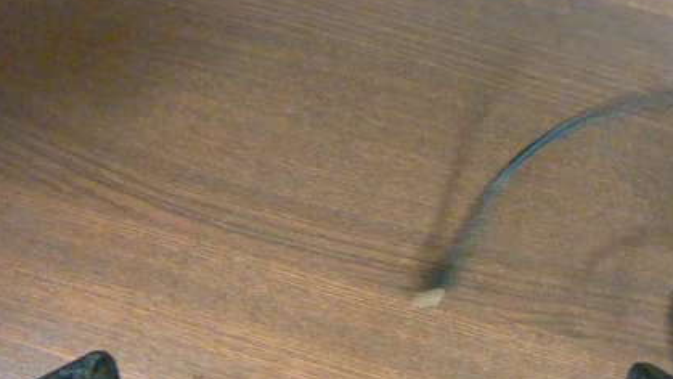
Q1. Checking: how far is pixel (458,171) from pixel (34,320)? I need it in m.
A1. Around 0.307 meters, point to point.

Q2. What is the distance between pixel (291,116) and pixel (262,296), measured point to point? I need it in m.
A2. Just about 0.136 meters.

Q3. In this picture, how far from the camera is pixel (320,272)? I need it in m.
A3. About 0.360 meters from the camera.

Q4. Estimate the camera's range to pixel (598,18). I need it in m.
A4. Close to 0.416 meters.

